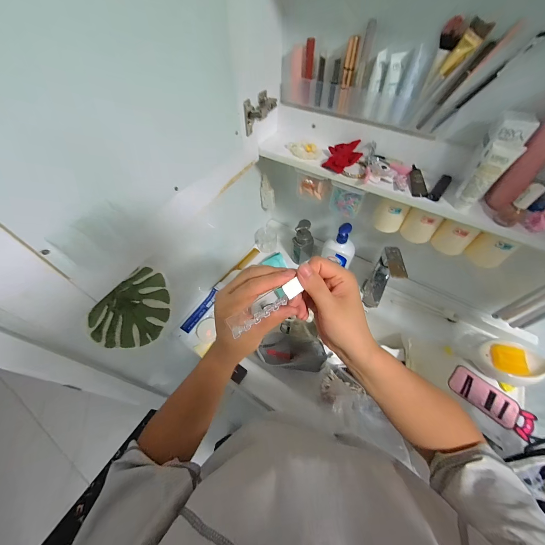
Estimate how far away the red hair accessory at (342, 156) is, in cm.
48.5
